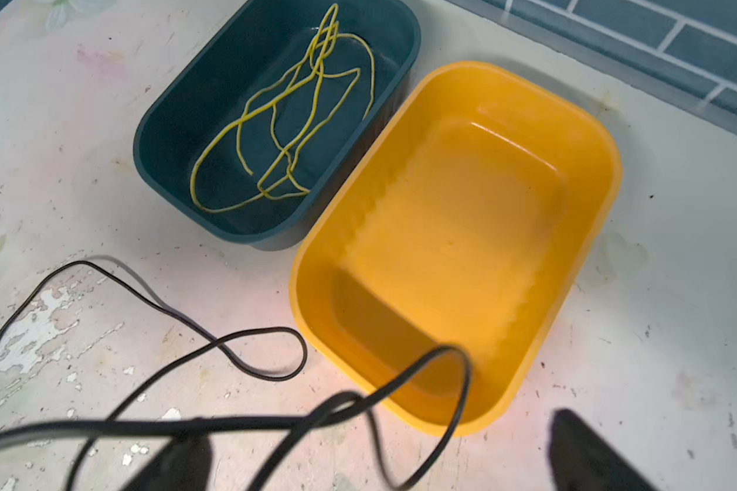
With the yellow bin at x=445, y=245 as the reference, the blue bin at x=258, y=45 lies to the left in the picture.
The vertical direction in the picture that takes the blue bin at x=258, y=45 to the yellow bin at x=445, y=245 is down.
